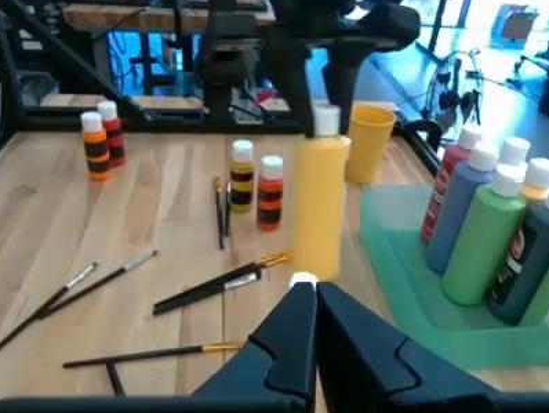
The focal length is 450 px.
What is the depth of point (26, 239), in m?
0.550
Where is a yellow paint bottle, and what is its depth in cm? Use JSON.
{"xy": [242, 149], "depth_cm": 58.3}
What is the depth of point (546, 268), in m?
0.431
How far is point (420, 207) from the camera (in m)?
0.605
